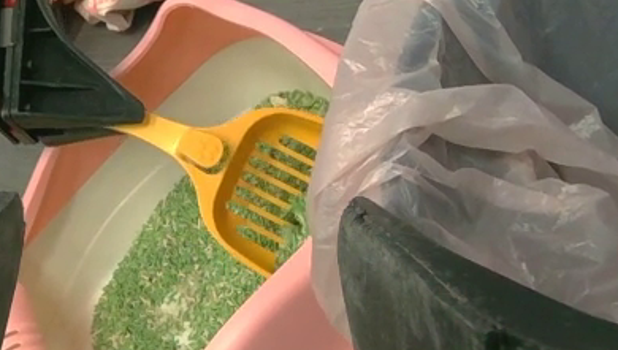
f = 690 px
* **point (62, 54) distance from lens (centimetres):** 41.7
* **larger camera distance point (92, 138) or point (400, 51):** point (92, 138)
* **more distant: point (118, 241) or point (552, 205):** point (118, 241)
* **range to point (94, 273) (centimetres):** 55.5
* **point (37, 274) depth (from camera) (centimetres):** 51.1
* **line length point (400, 51) to point (62, 54) (centimetres):** 30.1
